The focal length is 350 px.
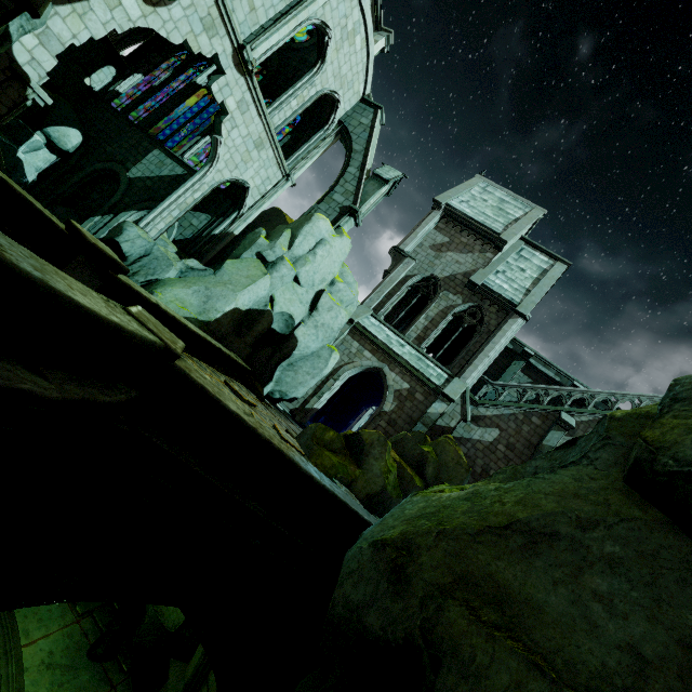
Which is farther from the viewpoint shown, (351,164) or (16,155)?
(16,155)

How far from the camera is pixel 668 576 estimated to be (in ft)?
9.37

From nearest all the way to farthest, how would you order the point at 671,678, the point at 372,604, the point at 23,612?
the point at 671,678 → the point at 372,604 → the point at 23,612

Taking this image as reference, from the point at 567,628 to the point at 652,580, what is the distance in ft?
2.69

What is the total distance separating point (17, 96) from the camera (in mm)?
9422

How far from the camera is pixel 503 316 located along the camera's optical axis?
19.7 m

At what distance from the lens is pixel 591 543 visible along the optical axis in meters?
3.36

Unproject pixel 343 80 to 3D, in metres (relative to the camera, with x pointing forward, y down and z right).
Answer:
(17.62, -13.52, -0.14)

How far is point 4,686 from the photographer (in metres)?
7.74

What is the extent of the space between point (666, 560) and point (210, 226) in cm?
1950

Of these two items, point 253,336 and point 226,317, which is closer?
point 226,317

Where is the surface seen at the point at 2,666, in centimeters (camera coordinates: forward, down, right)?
(799, 740, -793)

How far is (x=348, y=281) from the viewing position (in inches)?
711

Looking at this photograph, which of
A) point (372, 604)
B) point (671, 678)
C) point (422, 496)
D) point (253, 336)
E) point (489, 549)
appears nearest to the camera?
point (671, 678)

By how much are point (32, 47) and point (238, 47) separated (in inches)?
251

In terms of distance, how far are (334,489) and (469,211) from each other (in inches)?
830

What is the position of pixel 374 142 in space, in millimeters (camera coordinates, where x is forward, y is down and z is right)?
(18781, -11063, 1555)

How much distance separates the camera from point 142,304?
26.5 feet

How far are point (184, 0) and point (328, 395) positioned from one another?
53.2 ft

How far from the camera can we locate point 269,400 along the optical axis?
1702 centimetres

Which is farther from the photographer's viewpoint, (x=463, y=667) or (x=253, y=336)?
(x=253, y=336)

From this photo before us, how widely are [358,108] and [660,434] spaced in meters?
21.0

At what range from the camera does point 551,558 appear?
11.3ft
